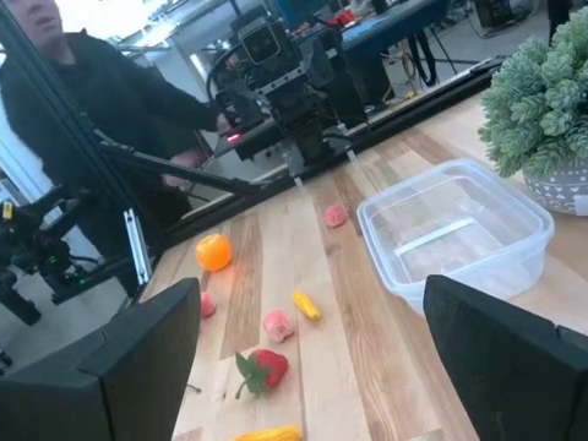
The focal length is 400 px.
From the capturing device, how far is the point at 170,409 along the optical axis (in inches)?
3.27

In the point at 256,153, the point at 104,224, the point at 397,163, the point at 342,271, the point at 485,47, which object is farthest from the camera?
the point at 485,47

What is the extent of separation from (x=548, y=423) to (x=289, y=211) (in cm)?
59.8

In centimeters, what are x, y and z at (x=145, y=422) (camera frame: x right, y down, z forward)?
(-2.7, 3.7, 7.1)

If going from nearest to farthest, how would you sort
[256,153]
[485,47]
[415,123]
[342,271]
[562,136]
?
[562,136] < [342,271] < [415,123] < [256,153] < [485,47]

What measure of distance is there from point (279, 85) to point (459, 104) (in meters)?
0.338

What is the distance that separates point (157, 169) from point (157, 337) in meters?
0.704

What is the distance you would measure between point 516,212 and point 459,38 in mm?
5744

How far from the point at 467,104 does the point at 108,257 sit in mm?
776

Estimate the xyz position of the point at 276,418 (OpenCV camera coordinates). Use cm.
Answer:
(-1.4, 15.3, 30.6)

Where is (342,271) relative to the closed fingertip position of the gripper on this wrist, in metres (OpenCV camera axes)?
(0.046, 0.036, 0.327)

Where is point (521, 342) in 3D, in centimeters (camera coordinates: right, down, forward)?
(4.0, 2.2, 7.2)

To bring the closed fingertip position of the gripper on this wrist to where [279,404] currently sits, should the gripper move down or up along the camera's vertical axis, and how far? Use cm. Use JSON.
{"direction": "down", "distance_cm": 12.8}

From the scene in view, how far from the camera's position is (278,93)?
56.8 cm

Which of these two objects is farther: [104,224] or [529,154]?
[104,224]

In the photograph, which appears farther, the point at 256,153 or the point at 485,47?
the point at 485,47

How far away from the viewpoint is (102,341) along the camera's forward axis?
0.068m

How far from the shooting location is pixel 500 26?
474.2cm

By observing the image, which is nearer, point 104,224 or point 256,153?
point 104,224

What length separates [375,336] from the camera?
33.4 cm

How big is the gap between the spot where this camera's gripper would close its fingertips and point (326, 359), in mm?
247

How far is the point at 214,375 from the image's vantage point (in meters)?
0.386

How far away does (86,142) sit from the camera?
2.305 ft

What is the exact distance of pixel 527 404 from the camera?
0.071m

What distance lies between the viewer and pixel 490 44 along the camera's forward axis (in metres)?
4.353

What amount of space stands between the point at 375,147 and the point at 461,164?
0.335m

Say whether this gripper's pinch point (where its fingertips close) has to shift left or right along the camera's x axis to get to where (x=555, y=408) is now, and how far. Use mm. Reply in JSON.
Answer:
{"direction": "right", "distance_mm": 36}
